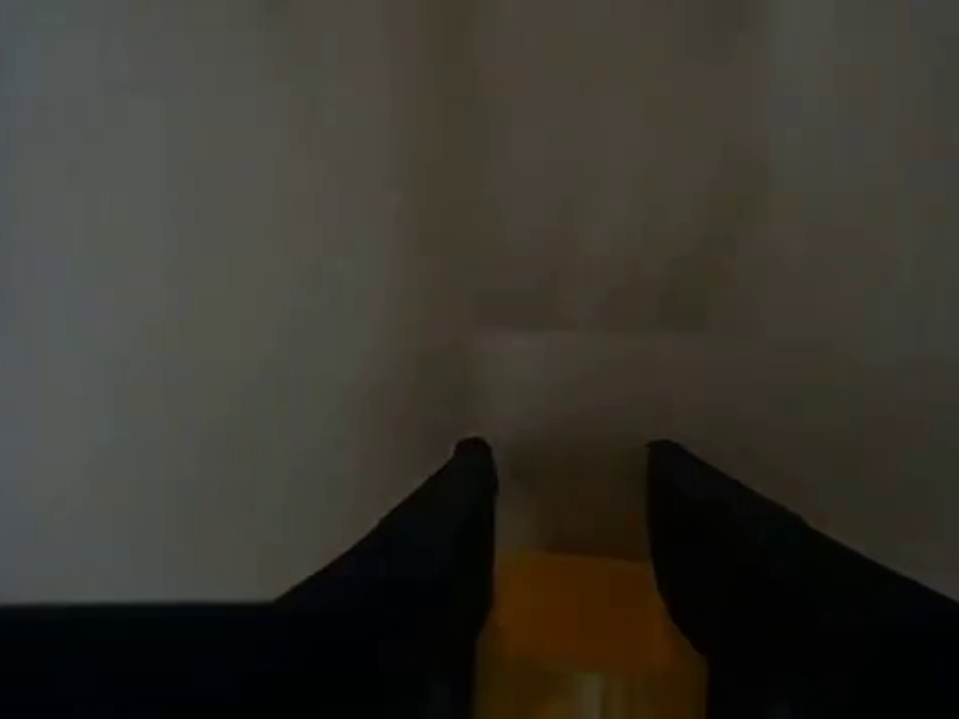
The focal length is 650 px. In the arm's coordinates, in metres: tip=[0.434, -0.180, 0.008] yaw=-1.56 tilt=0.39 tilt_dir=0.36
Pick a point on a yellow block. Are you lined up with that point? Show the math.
Yellow block: pixel (562, 620)
Where the gripper would land: (578, 475)
Error right in the image ≈ -0.003 m
Error up in the image ≈ -0.025 m
Image right, in the arm's axes = (cos(yaw), sin(yaw)) = (cos(-1.56), sin(-1.56)) = (0.011, -1.000)
Image up, in the arm's axes = (-sin(yaw), cos(yaw)) = (1.000, 0.011)
Move = error right × image right + error up × image up = -0.003 × (0.011, -1.000) + (-0.025) × (1.000, 0.011) = (-0.025, 0.003) m
New position = tip + move = (0.434, -0.180) + (-0.025, 0.003) = (0.409, -0.177) m
Distance to move = √((-0.025)² + 0.003²) = 0.025 m
Lined up (within 0.02 m)? 0.025 ≥ 0.02, so no
